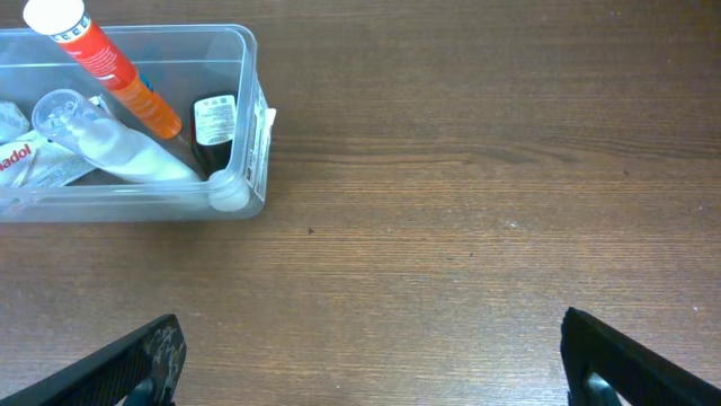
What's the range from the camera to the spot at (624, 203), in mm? I'd say 315 mm.
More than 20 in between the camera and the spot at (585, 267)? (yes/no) no
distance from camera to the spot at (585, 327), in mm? 81 mm.
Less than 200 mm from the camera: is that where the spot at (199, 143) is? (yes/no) no
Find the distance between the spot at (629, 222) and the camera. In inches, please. 12.2 in.
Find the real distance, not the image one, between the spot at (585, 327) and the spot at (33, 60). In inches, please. roughly 15.8 in
